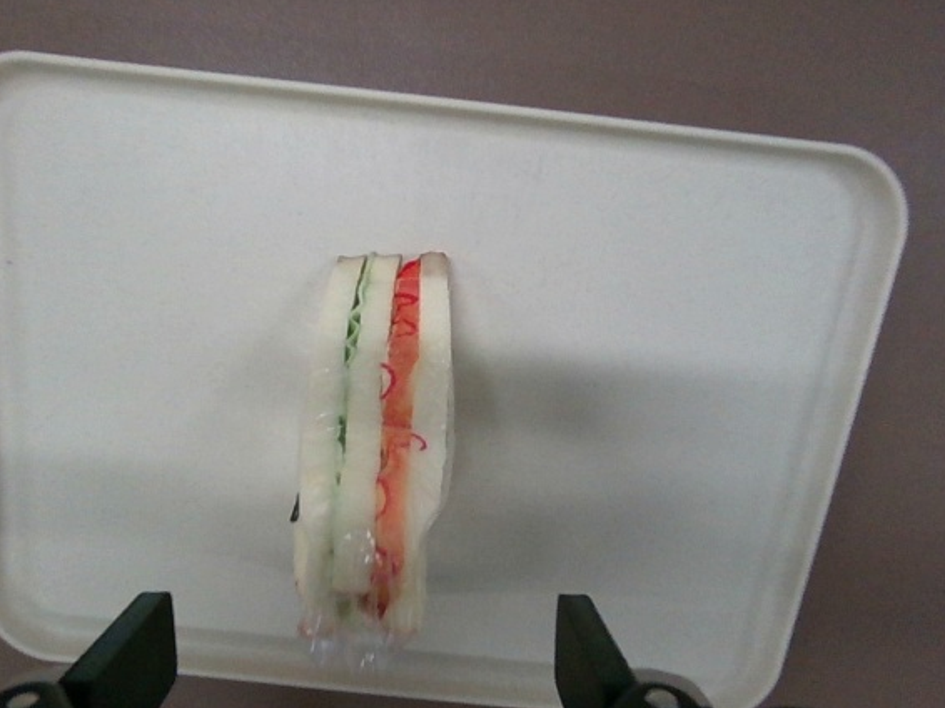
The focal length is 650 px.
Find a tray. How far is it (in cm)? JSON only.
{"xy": [648, 404], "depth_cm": 28.4}
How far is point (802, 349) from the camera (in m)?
0.276
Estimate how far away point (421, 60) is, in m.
0.253
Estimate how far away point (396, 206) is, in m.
0.265
